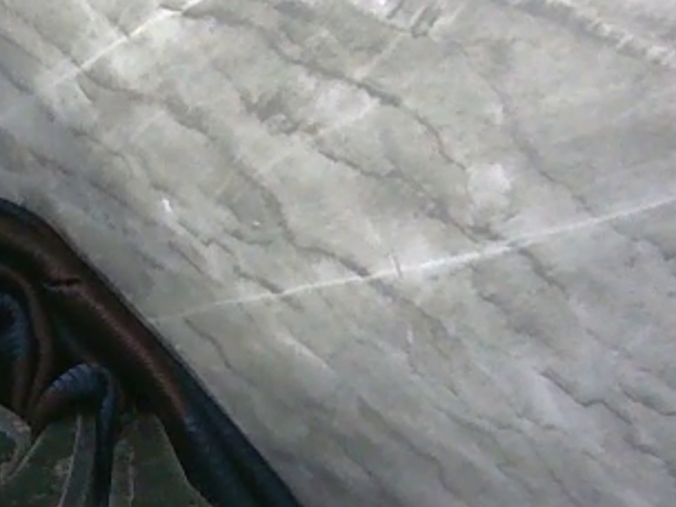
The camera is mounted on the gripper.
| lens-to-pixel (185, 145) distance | 4.4 inches |
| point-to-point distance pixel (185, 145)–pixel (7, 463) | 1.8 inches |
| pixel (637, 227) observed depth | 3.3 inches |
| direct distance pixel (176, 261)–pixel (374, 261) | 1.3 inches |
